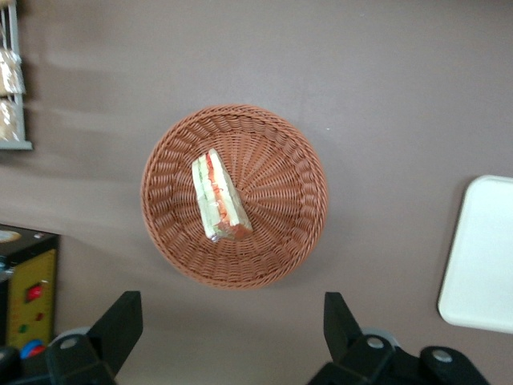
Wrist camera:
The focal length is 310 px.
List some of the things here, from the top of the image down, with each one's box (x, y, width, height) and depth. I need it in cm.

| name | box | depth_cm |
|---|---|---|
| brown wicker basket | [142, 104, 186, 186] | 52.0 |
| wrapped sandwich | [192, 148, 60, 93] | 43.2 |
| white plastic tray | [438, 176, 75, 157] | 54.5 |
| black yellow control box | [0, 225, 59, 133] | 49.0 |

